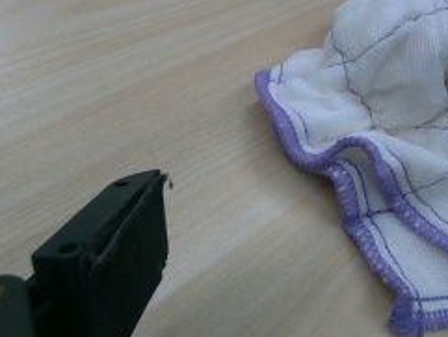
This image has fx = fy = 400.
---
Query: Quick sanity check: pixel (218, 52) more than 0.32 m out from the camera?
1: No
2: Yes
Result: 1
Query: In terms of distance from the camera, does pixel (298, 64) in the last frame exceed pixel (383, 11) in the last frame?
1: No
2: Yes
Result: 2
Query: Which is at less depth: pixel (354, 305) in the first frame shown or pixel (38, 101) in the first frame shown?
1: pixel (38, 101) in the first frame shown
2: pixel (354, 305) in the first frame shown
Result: 2
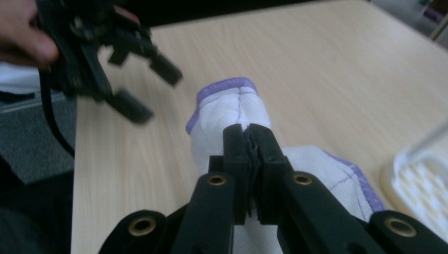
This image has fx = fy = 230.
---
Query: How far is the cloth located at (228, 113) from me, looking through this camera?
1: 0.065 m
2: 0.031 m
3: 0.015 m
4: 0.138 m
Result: 4
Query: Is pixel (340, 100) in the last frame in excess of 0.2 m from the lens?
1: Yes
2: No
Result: 1
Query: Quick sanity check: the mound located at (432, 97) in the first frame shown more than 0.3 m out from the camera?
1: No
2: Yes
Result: 1
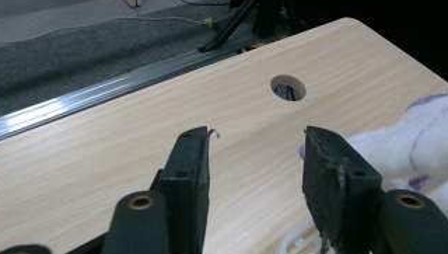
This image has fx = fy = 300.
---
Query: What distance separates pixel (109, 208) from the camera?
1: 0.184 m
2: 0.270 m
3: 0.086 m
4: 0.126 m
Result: 2
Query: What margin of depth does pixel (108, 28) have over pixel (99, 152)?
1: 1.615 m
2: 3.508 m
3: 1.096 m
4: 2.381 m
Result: 3
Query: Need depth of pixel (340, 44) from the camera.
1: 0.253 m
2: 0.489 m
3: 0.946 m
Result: 2
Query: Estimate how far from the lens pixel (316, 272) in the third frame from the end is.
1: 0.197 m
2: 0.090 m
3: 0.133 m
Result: 3
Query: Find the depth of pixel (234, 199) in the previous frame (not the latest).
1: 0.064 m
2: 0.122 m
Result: 1
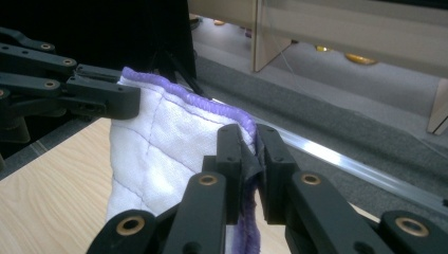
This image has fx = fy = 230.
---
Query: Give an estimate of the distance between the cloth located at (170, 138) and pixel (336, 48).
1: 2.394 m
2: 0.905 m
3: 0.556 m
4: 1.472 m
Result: 4
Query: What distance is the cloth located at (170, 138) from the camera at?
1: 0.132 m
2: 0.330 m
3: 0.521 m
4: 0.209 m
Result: 1
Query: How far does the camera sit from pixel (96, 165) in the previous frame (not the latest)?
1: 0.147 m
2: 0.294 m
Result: 2
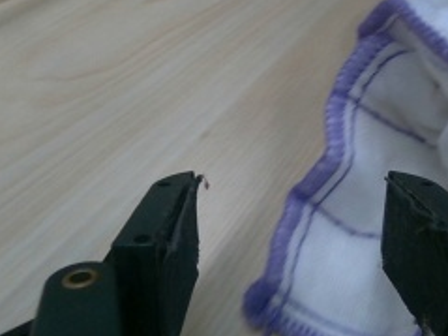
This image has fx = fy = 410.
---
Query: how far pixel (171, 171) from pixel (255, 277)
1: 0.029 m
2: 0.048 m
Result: 2
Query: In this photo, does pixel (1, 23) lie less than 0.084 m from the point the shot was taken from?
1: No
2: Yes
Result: 1
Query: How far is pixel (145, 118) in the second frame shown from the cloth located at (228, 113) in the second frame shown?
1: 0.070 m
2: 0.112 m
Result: 2
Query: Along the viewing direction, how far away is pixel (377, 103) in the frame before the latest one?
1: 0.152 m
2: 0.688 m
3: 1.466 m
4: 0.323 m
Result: 3
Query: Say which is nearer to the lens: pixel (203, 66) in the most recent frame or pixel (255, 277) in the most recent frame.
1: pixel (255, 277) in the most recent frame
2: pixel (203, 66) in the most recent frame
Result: 1
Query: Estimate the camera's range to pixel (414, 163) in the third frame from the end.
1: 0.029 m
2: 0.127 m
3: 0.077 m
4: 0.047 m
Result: 2
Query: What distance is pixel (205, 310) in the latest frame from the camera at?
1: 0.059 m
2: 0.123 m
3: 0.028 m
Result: 2
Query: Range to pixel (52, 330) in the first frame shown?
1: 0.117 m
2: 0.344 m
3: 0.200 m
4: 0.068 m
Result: 4
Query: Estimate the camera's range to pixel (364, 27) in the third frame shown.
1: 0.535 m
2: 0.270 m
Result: 1
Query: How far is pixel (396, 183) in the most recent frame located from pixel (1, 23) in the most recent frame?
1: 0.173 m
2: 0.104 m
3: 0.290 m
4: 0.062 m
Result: 1
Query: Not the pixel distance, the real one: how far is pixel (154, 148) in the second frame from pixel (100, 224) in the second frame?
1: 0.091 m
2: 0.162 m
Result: 1
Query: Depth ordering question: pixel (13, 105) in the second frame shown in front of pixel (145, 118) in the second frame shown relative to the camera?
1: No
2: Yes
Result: 1
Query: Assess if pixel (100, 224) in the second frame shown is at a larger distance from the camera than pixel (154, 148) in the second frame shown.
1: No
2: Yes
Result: 1
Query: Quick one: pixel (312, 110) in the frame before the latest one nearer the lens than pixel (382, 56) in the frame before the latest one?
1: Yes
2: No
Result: 2
